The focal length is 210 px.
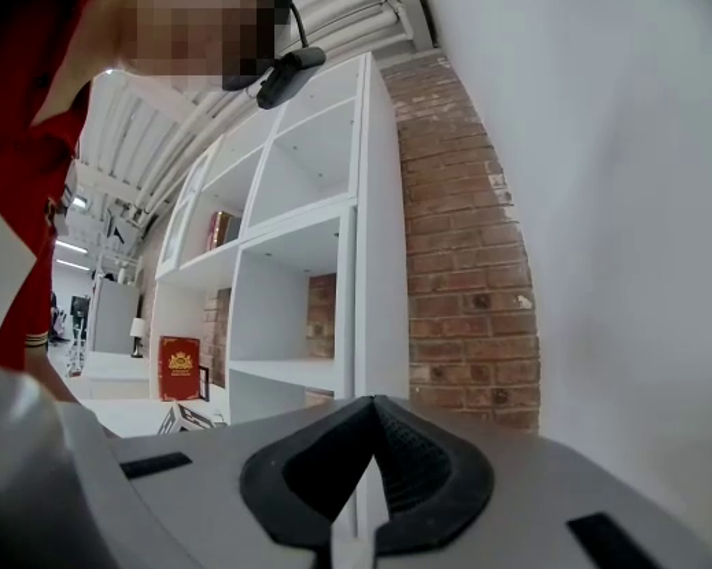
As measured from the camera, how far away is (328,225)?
0.335 meters

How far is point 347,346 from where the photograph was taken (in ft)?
0.831

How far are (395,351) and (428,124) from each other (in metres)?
0.837

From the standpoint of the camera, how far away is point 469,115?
23.45 inches

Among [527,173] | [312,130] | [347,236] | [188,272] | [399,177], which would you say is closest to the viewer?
[347,236]

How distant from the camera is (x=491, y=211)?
19.57 inches

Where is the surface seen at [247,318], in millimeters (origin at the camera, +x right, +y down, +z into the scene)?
(-235, 72, 421)

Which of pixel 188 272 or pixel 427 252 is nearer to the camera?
pixel 427 252

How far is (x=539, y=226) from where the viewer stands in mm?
345

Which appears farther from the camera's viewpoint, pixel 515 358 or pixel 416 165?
pixel 416 165

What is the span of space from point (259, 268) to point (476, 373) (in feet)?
1.886

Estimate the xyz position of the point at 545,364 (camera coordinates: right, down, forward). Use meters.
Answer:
(0.418, 0.176, 0.336)

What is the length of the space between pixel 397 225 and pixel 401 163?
0.367m

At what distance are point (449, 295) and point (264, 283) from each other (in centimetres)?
46.0

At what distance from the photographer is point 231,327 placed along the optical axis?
38.4cm

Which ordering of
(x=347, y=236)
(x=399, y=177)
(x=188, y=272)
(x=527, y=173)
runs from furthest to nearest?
(x=188, y=272), (x=399, y=177), (x=527, y=173), (x=347, y=236)

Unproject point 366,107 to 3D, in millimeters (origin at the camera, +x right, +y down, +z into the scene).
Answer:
(17, -379, 368)

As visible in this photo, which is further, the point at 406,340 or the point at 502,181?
the point at 502,181

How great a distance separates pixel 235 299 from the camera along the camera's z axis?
401mm

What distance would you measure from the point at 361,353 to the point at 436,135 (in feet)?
2.624

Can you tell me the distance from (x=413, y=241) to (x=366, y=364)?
43.3cm

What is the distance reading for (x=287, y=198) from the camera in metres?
0.550

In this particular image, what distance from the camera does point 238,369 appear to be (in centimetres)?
34.9
